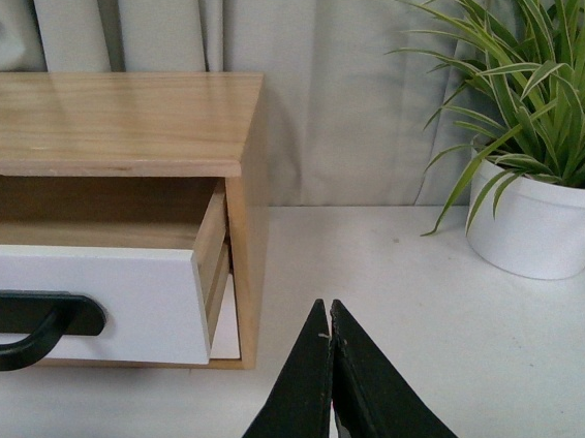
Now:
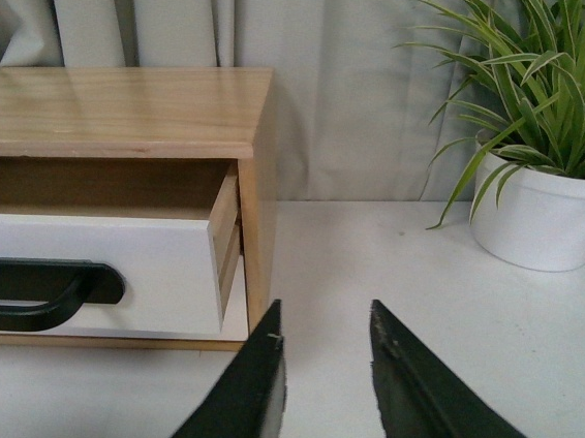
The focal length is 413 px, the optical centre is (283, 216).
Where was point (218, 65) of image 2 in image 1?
[207, 70]
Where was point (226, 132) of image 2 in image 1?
[213, 148]
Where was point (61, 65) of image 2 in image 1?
[44, 70]
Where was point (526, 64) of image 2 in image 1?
[526, 74]
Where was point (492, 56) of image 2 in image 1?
[489, 62]
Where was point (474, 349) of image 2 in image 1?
[471, 363]
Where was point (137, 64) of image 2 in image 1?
[123, 69]
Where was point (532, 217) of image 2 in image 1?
[529, 225]
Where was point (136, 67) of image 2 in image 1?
[122, 73]
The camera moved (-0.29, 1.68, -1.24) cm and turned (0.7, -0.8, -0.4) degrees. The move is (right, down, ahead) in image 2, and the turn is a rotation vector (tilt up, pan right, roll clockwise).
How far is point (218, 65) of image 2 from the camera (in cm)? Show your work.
Match in image 1: (207, 70)
Lens distortion: small
Without the rotation = (207, 70) rotated by (-0.7, 0.8, 0.4) degrees = (214, 75)
Shift in y = 75 - 65 = 10 px
Pixels from centre = 75 - 216 = -141 px
Depth = (focal length × move down - pixels from centre × move ahead) / shift = (413 × 1.68 - (-141) × (-1.24)) / 10 = (693.84 - 174.84) / 10 = 519 / 10 = 51.9 cm
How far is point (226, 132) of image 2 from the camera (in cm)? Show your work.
Match in image 1: (213, 148)
Lens distortion: small
Without the rotation = (213, 148) rotated by (-0.7, 0.8, 0.4) degrees = (220, 153)
Shift in y = 153 - 132 = 21 px
Pixels from centre = 153 - 216 = -63 px
Depth = (focal length × move down - pixels from centre × move ahead) / shift = (413 × 1.68 - (-63) × (-1.24)) / 21 = (693.84 - 78.12) / 21 = 615.72 / 21 = 29.3 cm
